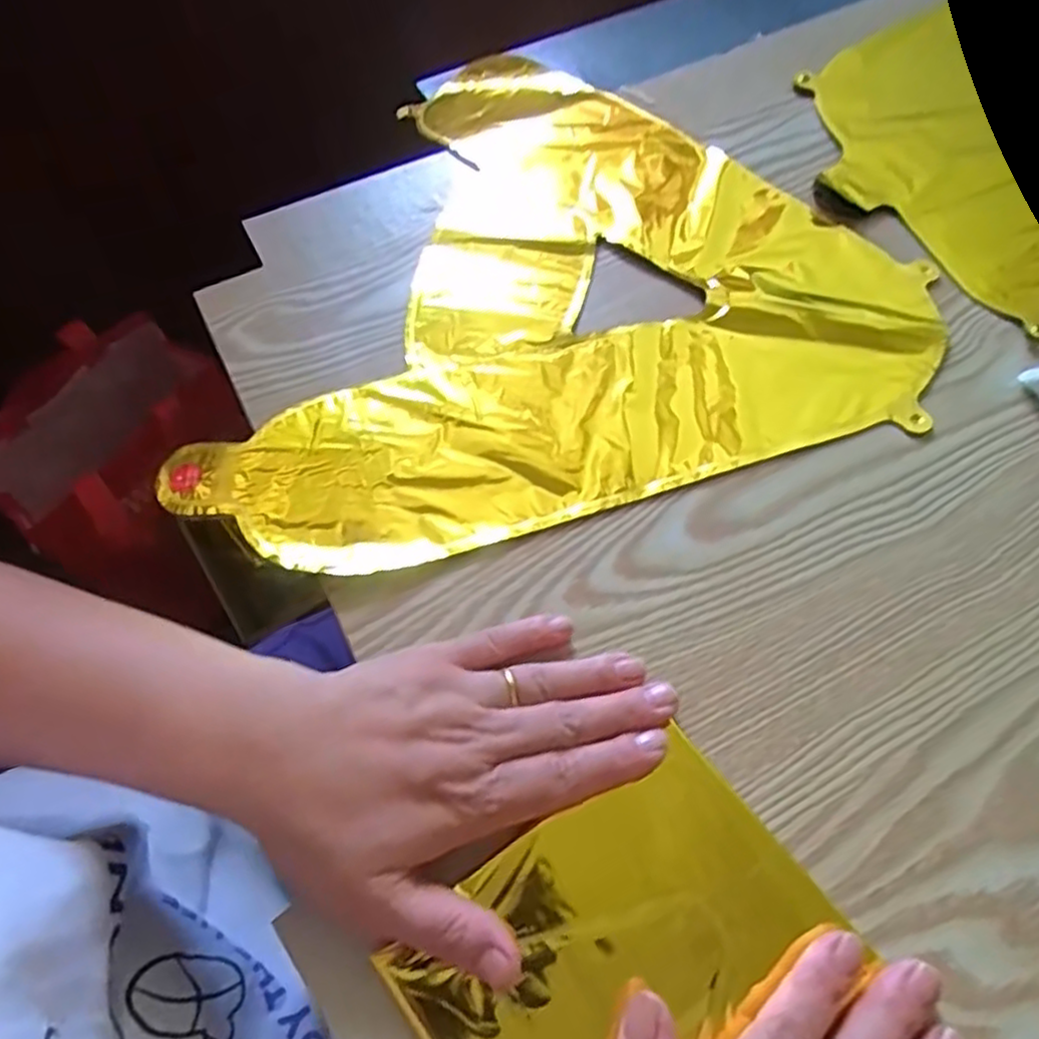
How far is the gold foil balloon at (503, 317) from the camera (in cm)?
39.3
